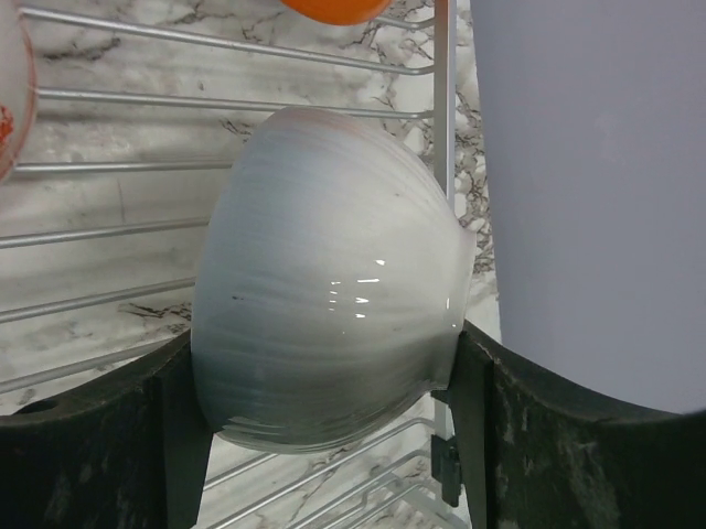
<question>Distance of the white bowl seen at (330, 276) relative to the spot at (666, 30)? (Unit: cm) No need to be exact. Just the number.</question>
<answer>31</answer>
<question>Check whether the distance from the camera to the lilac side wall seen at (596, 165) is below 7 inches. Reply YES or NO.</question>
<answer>NO</answer>
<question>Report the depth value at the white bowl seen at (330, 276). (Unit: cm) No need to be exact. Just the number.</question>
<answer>10</answer>
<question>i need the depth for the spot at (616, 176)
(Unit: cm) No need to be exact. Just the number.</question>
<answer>33</answer>
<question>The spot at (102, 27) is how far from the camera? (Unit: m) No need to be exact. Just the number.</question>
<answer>0.18</answer>
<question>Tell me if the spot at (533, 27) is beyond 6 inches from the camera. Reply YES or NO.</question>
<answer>YES</answer>
